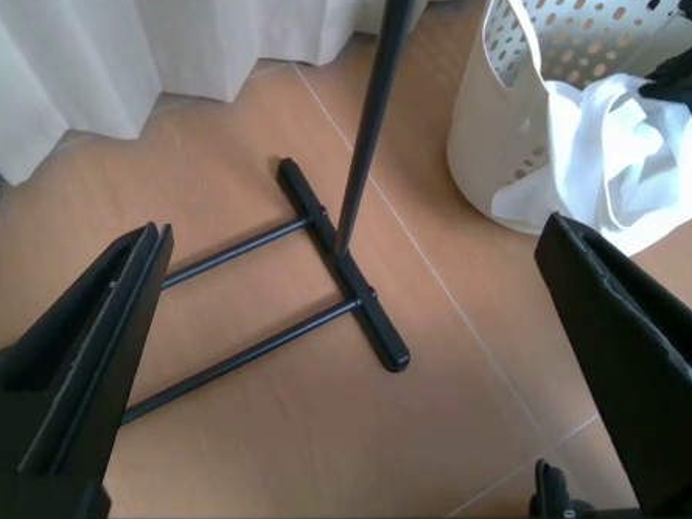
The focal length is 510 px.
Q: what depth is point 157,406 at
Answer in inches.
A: 27.9 inches.
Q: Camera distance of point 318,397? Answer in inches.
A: 29.7 inches.
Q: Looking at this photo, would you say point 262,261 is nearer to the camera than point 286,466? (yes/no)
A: No.
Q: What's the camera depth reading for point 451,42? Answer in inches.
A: 42.6 inches.
